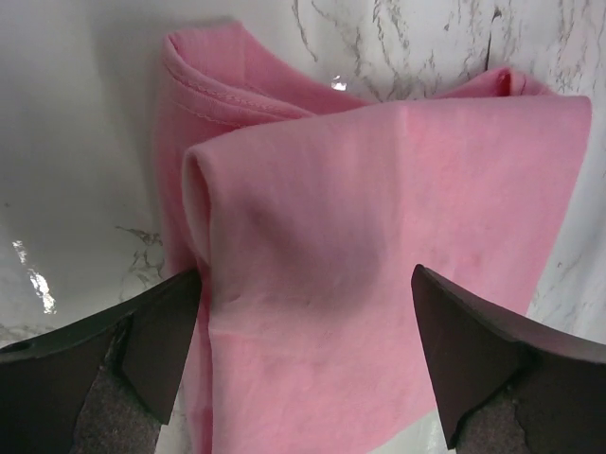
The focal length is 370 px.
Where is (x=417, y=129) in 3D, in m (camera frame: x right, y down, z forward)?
(0.046, -0.042, 0.156)

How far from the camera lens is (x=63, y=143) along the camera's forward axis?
0.387ft

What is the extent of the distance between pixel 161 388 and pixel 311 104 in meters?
0.116

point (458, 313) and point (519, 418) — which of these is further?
point (458, 313)

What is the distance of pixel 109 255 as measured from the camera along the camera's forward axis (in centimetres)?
13.9

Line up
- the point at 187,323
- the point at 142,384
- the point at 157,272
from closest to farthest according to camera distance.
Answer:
the point at 142,384 → the point at 187,323 → the point at 157,272

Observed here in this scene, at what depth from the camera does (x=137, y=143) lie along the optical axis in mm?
129

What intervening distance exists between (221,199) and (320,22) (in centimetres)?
8.6

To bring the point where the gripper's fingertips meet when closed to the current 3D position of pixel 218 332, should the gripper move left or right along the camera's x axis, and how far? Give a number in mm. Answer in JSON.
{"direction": "left", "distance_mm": 33}

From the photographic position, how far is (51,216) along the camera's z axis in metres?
0.124

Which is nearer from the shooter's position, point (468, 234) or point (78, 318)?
point (78, 318)

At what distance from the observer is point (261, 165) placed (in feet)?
0.387

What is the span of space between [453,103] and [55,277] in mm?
177

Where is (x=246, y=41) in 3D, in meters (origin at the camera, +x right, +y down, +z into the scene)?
(-0.022, -0.067, 0.131)

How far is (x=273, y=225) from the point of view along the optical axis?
125 millimetres

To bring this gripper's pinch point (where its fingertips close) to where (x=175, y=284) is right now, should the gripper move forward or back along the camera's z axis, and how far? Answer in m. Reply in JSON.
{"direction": "back", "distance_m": 0.028}

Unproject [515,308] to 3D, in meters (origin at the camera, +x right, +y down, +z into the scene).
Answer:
(0.143, 0.055, 0.253)

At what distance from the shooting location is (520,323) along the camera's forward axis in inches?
3.47

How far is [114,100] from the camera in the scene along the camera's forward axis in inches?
4.74

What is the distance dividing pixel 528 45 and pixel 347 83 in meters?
0.132

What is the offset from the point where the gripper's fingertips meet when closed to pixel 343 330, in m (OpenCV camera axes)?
(0.017, 0.026, 0.013)

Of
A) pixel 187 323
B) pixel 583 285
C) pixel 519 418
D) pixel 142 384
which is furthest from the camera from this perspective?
pixel 583 285

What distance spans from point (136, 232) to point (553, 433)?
5.41 inches

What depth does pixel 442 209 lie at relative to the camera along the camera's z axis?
0.588ft

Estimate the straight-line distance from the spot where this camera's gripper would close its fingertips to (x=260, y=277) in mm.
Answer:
24

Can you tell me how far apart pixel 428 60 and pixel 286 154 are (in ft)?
0.348
